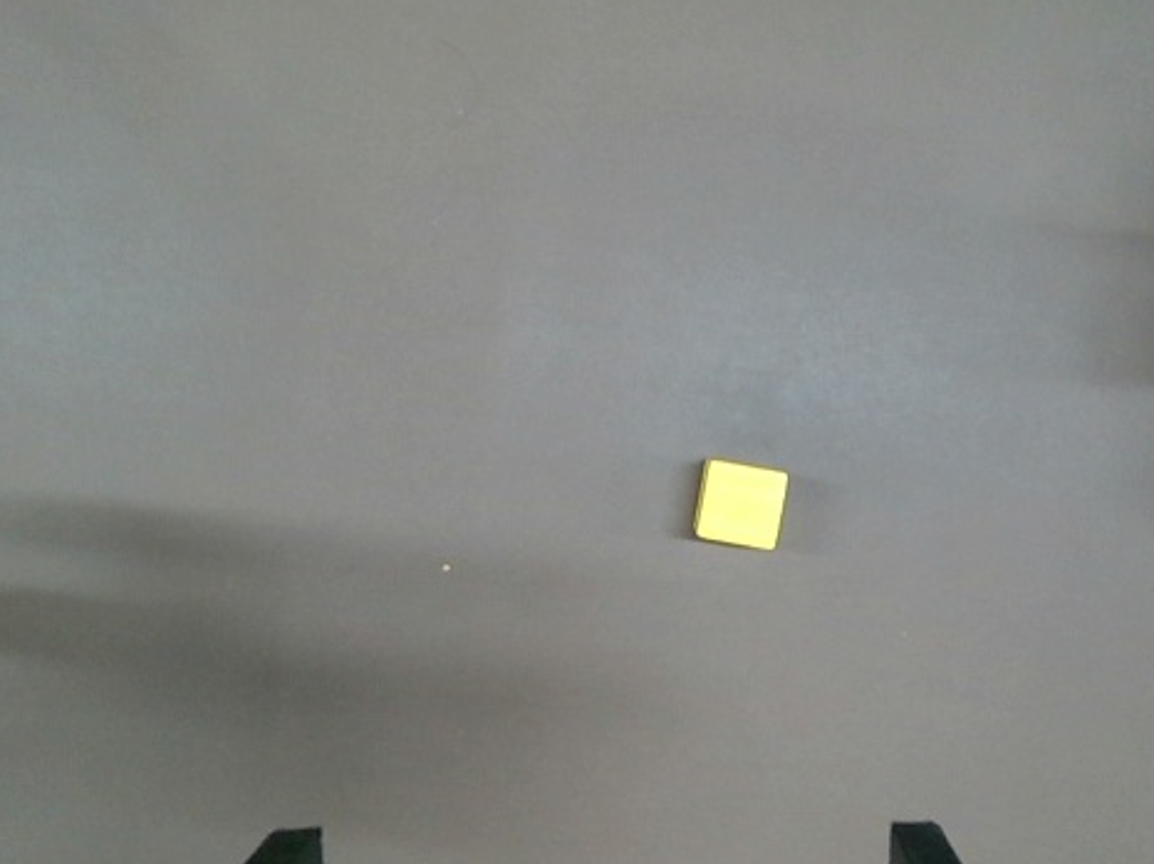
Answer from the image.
A grasp on the block seen at (741, 506) requires a jaw opening of about 5.7 cm.
